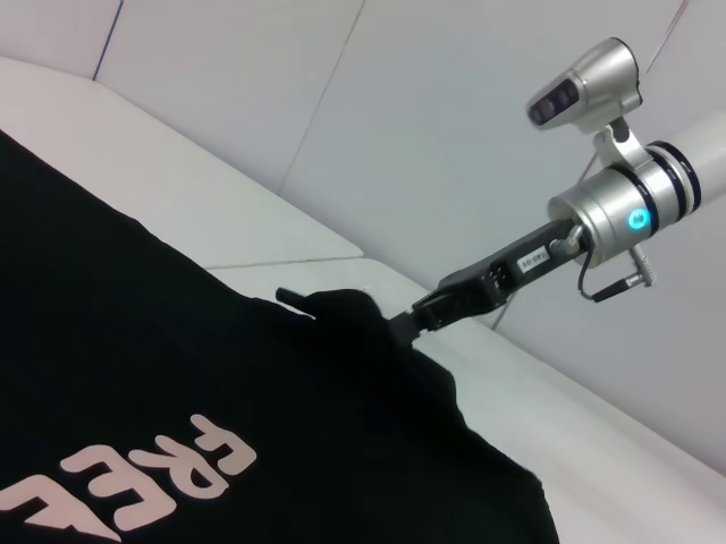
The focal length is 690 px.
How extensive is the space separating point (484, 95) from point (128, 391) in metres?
0.64

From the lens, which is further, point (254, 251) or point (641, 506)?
point (254, 251)

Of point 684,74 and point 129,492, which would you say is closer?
point 129,492

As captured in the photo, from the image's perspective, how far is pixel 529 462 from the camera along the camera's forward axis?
570 mm

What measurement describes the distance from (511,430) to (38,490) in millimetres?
422

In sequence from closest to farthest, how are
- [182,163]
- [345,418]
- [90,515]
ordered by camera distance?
[90,515]
[345,418]
[182,163]

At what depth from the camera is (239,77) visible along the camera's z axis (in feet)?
3.33

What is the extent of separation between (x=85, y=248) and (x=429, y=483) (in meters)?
0.31

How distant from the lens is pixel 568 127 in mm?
845

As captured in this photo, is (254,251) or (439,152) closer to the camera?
(254,251)

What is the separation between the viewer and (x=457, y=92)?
894 mm

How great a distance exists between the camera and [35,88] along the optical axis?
90.1 cm

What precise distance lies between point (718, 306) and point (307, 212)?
539mm

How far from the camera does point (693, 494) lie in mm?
681

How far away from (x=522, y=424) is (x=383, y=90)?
1.638 feet

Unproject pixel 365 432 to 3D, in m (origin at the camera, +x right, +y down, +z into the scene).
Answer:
(0.007, 0.109, 0.482)

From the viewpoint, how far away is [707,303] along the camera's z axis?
2.631 ft

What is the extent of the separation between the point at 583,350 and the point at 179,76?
2.305 feet

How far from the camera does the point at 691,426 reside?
0.82 m

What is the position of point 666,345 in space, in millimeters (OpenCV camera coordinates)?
(367, 82, 823)

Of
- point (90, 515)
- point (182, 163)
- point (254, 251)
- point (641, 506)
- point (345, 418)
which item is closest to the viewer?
point (90, 515)

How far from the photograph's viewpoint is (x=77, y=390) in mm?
377

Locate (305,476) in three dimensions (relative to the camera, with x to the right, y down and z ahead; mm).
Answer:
(-29, 117, 403)
